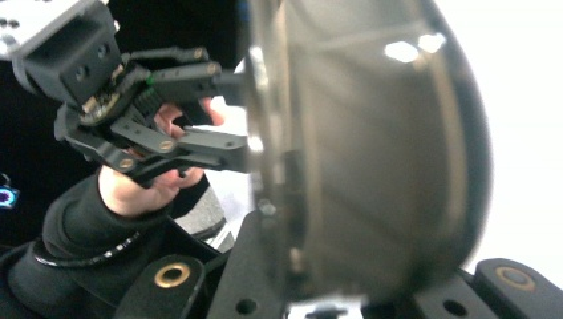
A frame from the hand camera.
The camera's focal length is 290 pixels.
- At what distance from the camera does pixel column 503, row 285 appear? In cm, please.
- 5.5 centimeters
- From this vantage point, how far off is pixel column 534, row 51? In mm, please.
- 168 millimeters
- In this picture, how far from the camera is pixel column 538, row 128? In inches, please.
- 6.0 inches
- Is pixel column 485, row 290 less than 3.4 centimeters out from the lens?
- no
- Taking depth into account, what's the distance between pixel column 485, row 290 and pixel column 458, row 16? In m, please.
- 0.225 meters
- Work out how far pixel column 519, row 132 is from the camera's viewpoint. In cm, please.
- 15.7 centimeters
